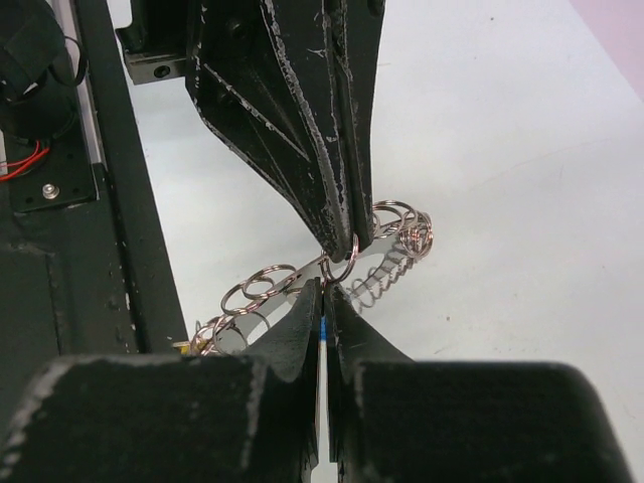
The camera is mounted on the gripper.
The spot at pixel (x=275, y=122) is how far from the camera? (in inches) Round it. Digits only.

5

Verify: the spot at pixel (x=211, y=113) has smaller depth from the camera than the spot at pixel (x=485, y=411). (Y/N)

N.

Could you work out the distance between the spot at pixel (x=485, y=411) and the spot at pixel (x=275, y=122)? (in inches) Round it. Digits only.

5

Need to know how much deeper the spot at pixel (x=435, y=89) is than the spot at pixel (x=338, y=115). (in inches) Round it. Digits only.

16

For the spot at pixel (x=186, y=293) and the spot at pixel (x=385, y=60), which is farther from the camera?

spot at pixel (x=385, y=60)

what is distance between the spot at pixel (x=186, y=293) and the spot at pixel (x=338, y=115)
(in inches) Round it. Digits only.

12

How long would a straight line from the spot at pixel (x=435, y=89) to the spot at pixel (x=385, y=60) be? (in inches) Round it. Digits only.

3

